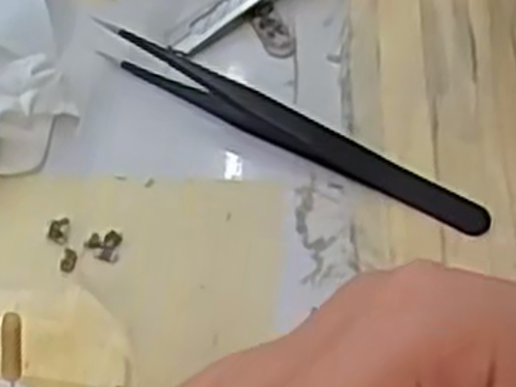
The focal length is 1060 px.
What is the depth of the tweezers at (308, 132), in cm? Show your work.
Opposite edges: (102, 27), (489, 221)
Physical span across the line of sight ~ 12.9 cm
Span in pixels = sqrt((489 - 102)**2 + (221 - 27)**2) = 433 px
Depth = focal length * physical span / span in pixels = 1060 * 12.9 / 433 = 31.6 cm
